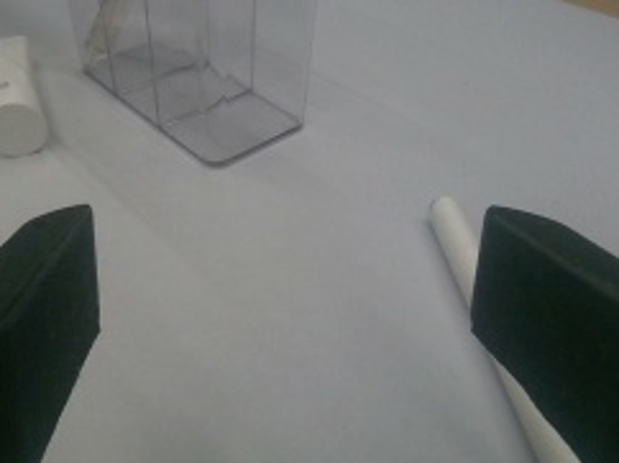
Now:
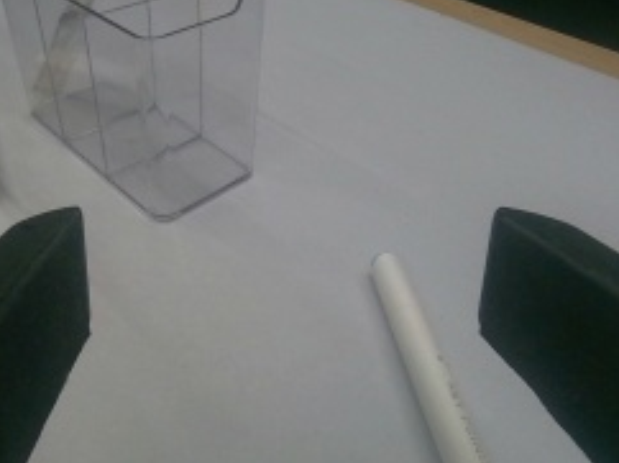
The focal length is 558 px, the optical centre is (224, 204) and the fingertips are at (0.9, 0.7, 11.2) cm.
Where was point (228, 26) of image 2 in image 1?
out of view
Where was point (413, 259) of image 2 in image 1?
[470, 206]
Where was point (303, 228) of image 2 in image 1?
[355, 177]
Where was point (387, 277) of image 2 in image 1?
[447, 219]
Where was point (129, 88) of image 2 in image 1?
[182, 49]
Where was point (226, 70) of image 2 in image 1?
[278, 32]
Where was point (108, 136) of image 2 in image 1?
[161, 90]
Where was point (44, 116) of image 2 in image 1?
[96, 72]
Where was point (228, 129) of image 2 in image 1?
[280, 85]
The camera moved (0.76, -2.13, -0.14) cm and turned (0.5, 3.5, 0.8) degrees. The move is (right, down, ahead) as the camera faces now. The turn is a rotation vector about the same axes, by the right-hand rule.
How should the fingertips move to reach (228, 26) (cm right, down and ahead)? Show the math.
In image 1: out of view, so can't triangulate
Depth by eye ≈ 21.3 cm
Right of the camera = (x - centre x) · depth / focal length = (228 - 224) · 21.3 / 558 = 0.2 cm
Down from the camera = (y - centre y) · depth / focal length = (26 - 204) · 21.3 / 558 = -6.8 cm
Offset = (right, down, depth) - fingertips = (0.2, -6.8, 21.3) - (0.9, 0.7, 11.2) = (-0.7, -7.5, 10.1) cm
Would the fingertips close on that exact spot? no
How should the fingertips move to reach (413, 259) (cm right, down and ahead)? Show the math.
In image 1: (470, 206)
Lens distortion: small
With the camera's turn undone = (470, 206) rotated by (-0.5, -3.5, -0.8) degrees = (430, 208)
Disparity in y = 208 - 259 = -51 px
Pixels from centre = 208 - 204 = 4 px
Depth = (focal length · move down - pixels from centre · move ahead) / disparity = (558 · (-2.13) - 4 · (-0.14)) / (-51) = (-1188.54 - (-0.56)) / (-51) = -1187.98 / (-51) = 23.3 cm
Right of the camera = (x - centre x) · depth / focal length = (413 - 224) · 23.3 / 558 = 7.9 cm
Down from the camera = (y - centre y) · depth / focal length = (259 - 204) · 23.3 / 558 = 2.3 cm
Offset = (right, down, depth) - fingertips = (7.9, 2.3, 23.3) - (0.9, 0.7, 11.2) = (7.0, 1.6, 12.1) cm
Would the fingertips close on that exact spot? no
